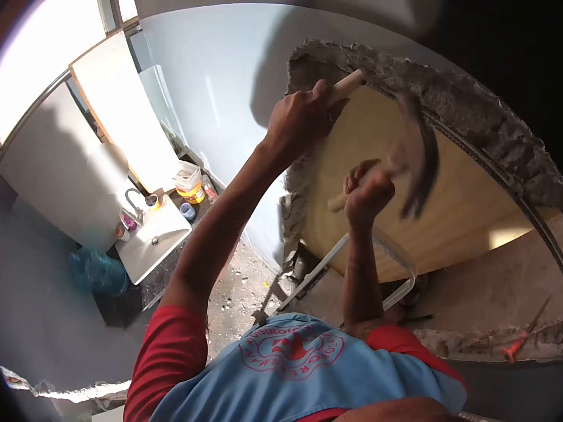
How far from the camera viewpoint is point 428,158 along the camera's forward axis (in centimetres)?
16.5

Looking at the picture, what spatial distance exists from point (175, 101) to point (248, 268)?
1582 mm

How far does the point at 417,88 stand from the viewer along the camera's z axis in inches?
9.11

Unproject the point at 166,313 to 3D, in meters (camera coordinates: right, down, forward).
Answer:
(-0.151, 0.131, 0.229)

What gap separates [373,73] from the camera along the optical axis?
10.57 inches

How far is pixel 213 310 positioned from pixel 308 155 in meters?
1.74

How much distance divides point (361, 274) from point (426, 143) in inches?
10.57

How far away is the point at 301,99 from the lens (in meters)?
0.26

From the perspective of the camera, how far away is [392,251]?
519 millimetres

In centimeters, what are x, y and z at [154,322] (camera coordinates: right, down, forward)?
(-16.7, 14.1, 21.7)

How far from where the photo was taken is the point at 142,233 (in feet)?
4.07

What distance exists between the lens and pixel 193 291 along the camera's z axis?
0.28 metres

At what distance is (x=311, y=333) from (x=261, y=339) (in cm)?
12.2

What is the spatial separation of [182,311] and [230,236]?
12.5 centimetres

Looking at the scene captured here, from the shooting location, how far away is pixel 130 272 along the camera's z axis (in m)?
1.05

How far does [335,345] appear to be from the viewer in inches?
11.33

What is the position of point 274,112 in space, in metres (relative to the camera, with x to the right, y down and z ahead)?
(-0.011, -0.142, 0.289)
